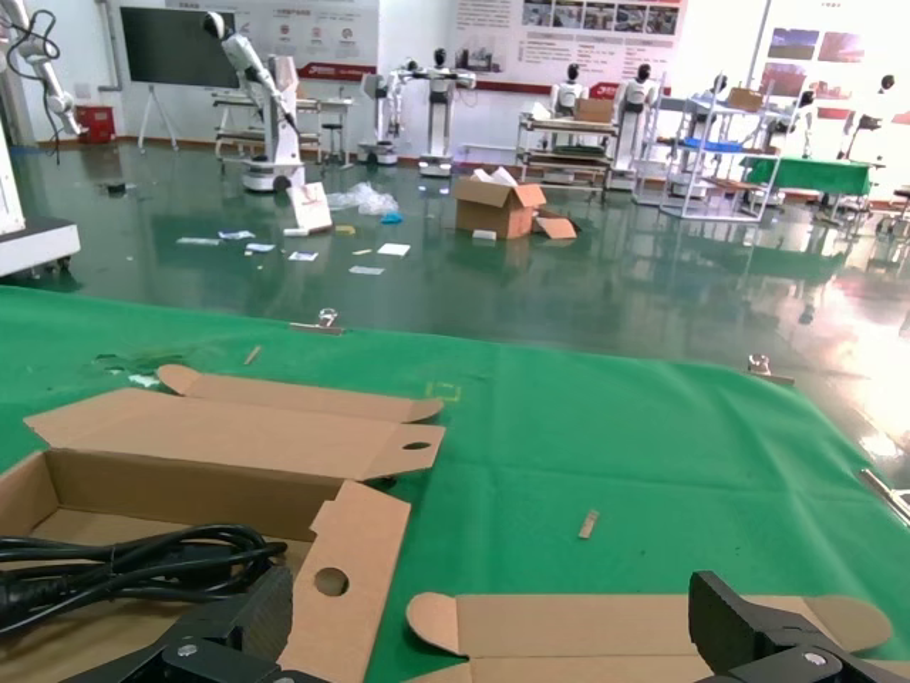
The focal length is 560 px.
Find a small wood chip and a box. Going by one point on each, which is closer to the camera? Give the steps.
Small wood chip: pixel (592, 518), depth ~ 45.7 cm
Box: pixel (494, 207), depth ~ 418.2 cm
Depths: 45.7 < 418.2
Answer: small wood chip
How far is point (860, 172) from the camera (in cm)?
451.6
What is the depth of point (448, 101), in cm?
592.7
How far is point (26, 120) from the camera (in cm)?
539.5
